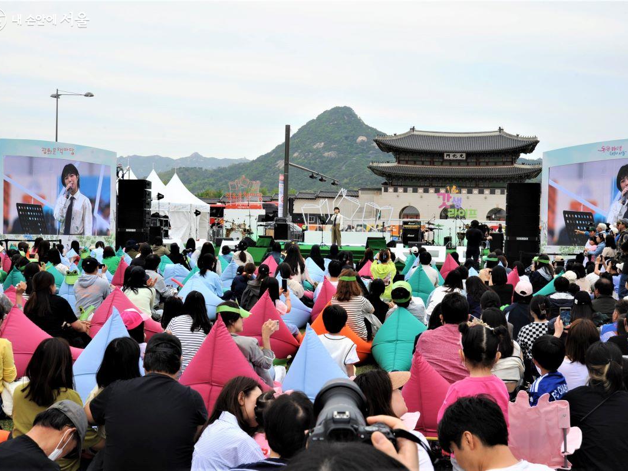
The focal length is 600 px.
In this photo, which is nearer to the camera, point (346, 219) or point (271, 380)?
point (271, 380)

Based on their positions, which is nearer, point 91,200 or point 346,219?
point 91,200

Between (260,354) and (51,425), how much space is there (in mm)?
1736

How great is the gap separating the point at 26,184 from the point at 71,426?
15412 mm

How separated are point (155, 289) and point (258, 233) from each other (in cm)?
2565

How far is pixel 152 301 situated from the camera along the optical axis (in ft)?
21.9

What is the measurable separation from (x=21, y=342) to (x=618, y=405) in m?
4.20

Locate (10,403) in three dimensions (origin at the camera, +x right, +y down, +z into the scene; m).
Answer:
(-2.10, 1.16, 4.22)

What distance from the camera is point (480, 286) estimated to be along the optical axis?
6.57 m

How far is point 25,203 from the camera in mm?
16394

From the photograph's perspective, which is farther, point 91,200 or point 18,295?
point 91,200

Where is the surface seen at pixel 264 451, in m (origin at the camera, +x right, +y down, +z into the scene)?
(-0.24, 1.04, 2.90)

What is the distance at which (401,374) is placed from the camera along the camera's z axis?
3217 mm

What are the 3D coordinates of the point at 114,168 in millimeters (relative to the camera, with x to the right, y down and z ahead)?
(-5848, -1950, 17790)

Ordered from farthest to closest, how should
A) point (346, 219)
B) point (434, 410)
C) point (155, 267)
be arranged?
point (346, 219) > point (155, 267) > point (434, 410)

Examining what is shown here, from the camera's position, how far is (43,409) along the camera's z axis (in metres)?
3.39

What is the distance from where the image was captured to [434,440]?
3487mm

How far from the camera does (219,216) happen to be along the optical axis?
4021 centimetres

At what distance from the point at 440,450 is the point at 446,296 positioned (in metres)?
1.67

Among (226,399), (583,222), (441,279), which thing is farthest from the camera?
(583,222)

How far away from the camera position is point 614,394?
2.96 metres

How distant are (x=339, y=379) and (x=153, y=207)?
76.2 ft

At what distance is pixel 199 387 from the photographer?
12.7ft
